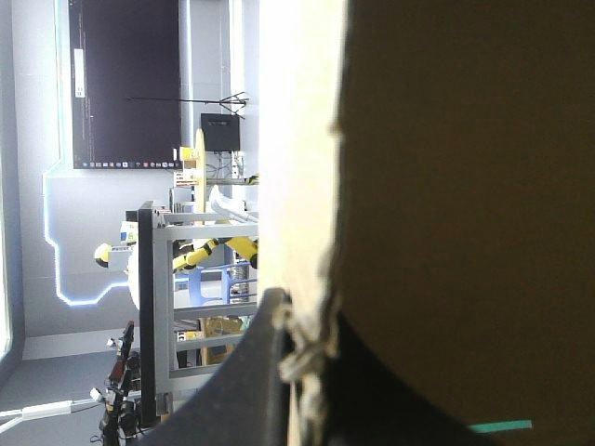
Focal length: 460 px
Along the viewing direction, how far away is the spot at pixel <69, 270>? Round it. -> ~550 centimeters.
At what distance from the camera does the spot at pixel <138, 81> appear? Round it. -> ~551 centimeters.
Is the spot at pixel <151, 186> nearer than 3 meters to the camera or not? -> No.
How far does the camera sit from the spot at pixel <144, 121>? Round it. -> ~555 centimeters.
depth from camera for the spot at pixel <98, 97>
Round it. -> ~539 centimeters.
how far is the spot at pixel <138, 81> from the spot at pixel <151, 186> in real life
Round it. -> ~126 centimeters.
